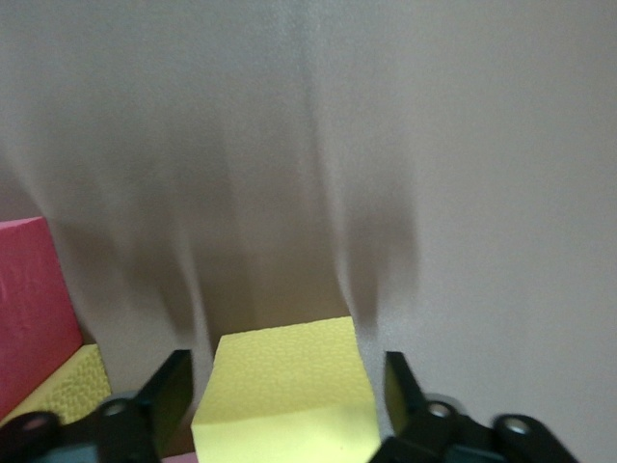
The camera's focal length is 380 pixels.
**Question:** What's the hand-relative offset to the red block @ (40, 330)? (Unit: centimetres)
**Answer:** It needs 9.4 centimetres left, 2.8 centimetres up and 2.0 centimetres back.

